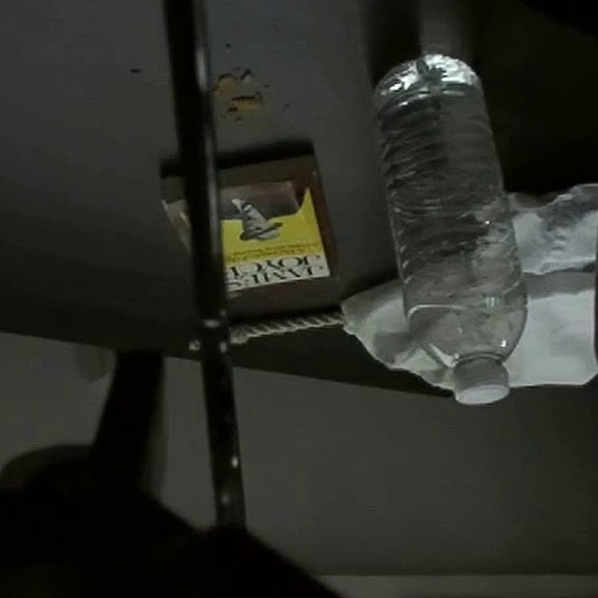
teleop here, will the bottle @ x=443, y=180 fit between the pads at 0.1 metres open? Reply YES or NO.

YES

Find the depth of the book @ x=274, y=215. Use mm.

About 652 millimetres

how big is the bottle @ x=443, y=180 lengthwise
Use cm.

About 19.3 centimetres

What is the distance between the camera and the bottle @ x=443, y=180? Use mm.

About 498 millimetres

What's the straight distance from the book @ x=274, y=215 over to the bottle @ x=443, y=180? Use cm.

About 17.5 centimetres

